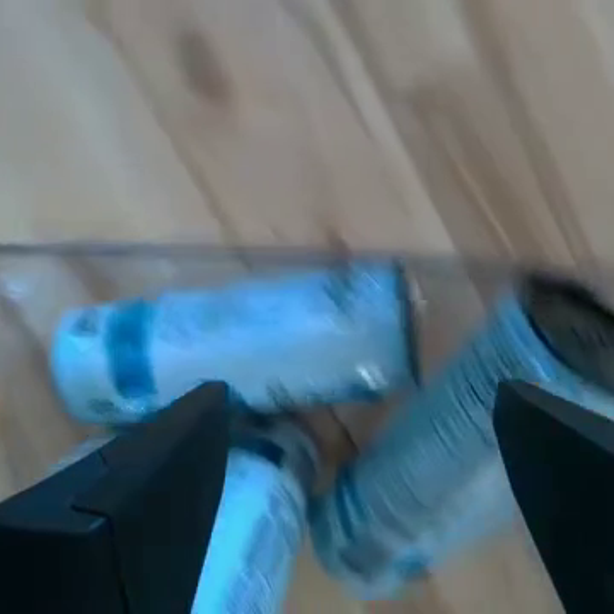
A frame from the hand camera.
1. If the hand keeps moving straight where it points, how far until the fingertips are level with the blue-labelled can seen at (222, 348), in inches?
4.0 inches
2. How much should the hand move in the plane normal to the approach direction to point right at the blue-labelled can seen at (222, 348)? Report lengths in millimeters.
Left 48 millimeters; down 36 millimeters
